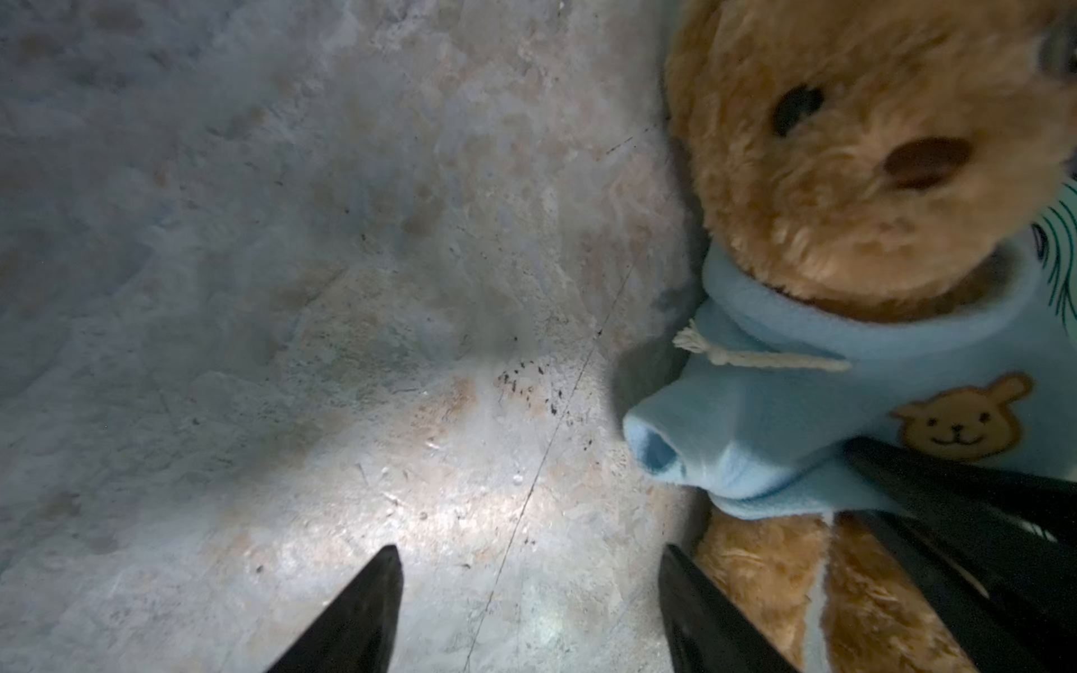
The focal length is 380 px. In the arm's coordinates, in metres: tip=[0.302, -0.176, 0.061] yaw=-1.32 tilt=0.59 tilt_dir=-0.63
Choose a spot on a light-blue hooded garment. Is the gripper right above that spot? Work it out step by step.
Light-blue hooded garment: pixel (774, 431)
Spot straight below the gripper: (458, 474)
Offset right in the image ≈ 0.112 m
Offset up in the image ≈ 0.014 m
Image right, in the arm's axes = (cos(yaw), sin(yaw)) = (cos(-1.32), sin(-1.32)) = (0.248, -0.969)
Image up, in the arm's axes = (-sin(yaw), cos(yaw)) = (0.969, 0.248)
Move = offset right · image right + offset up · image up = 0.112 · (0.248, -0.969) + 0.014 · (0.969, 0.248) = (0.041, -0.105) m
Target = tip + move = (0.302, -0.176) + (0.041, -0.105) = (0.343, -0.281) m
Length of the move = √(0.041² + (-0.105)²) = 0.113 m
Lined up (within 0.02 m)? 0.113 ≥ 0.02, so no
